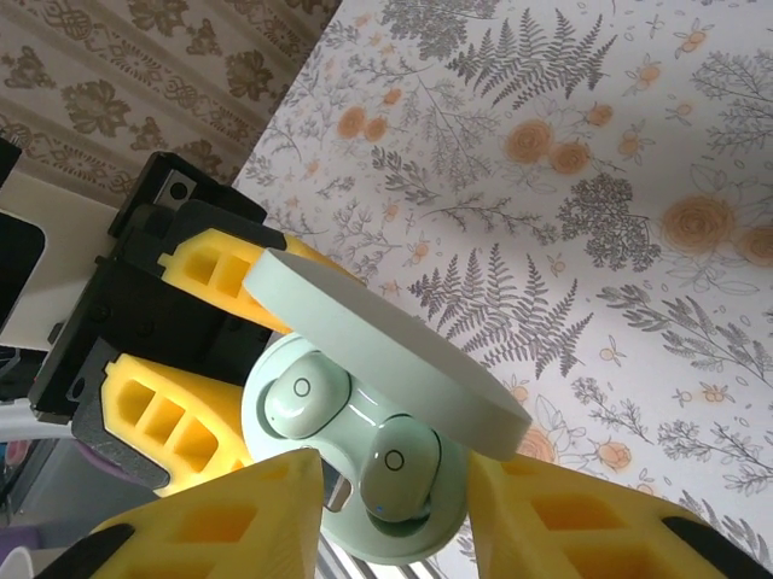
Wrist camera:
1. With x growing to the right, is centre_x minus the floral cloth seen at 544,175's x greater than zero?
no
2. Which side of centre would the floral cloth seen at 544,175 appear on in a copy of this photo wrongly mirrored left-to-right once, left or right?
left
